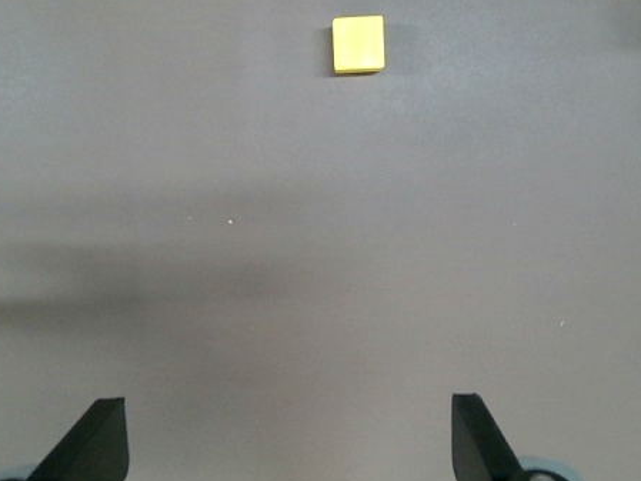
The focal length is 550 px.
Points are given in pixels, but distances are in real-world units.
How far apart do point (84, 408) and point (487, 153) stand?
21.85 inches

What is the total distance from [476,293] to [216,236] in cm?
30.0

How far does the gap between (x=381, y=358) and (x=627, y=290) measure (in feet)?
0.95

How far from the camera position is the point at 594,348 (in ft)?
2.09

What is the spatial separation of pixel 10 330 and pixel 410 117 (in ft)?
1.71

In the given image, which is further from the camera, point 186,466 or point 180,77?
point 186,466

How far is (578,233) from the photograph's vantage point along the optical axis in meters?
0.61

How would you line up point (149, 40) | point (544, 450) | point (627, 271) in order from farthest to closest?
1. point (544, 450)
2. point (627, 271)
3. point (149, 40)

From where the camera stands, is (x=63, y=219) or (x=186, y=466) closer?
(x=63, y=219)

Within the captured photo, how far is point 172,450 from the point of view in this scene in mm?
682

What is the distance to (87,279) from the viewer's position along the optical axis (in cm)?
63.9

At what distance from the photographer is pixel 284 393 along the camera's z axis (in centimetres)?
66.1

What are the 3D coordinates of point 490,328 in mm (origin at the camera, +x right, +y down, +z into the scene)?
(194, 101, 637)

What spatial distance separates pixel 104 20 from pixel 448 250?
450 millimetres

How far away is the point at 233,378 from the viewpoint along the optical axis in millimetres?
660

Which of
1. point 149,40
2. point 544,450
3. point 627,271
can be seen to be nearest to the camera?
point 149,40

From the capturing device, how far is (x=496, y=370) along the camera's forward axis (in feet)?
2.12

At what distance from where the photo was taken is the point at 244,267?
0.63 metres

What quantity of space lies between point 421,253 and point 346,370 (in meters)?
0.16

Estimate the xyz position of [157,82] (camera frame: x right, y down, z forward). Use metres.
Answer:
(-0.176, -0.172, 0.589)

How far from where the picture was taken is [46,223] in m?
0.63

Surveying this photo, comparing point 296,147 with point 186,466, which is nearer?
point 296,147

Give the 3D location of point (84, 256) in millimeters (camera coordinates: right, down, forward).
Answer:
(-269, 17, 633)
